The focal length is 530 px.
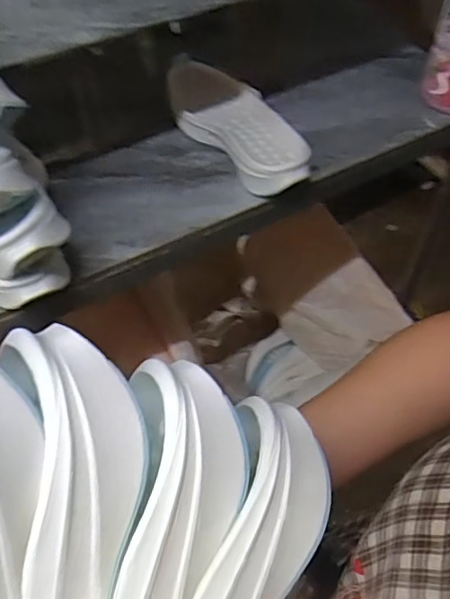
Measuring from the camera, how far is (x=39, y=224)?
516 mm

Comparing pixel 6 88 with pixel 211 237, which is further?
pixel 211 237

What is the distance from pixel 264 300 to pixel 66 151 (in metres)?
0.643

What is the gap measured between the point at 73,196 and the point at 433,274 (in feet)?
4.905

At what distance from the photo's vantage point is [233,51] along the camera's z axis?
2.921 ft

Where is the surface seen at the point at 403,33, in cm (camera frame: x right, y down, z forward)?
(27.6, -39.7, 87.0)

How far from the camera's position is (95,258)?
62.7 centimetres

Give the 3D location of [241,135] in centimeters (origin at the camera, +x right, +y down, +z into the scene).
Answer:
(2.3, -20.0, 71.2)

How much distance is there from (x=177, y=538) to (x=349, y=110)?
69.7cm

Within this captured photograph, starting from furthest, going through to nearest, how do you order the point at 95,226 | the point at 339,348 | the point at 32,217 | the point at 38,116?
the point at 339,348
the point at 38,116
the point at 95,226
the point at 32,217

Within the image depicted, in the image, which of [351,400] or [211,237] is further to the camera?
[211,237]

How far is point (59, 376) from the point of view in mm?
216

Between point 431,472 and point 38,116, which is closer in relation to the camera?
point 431,472

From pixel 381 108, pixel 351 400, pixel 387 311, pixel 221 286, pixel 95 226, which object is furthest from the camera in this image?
pixel 221 286

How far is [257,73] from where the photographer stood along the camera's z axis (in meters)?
0.900

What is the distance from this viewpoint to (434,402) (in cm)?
36.6

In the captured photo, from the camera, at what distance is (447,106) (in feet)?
2.500

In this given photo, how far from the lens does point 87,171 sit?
0.703m

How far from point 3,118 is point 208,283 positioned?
2.992 ft

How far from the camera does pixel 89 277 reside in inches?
24.02

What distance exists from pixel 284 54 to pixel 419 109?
0.230 meters

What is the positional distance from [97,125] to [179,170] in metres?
0.335

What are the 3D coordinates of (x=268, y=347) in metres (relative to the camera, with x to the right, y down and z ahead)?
(0.116, 0.130, 1.403)
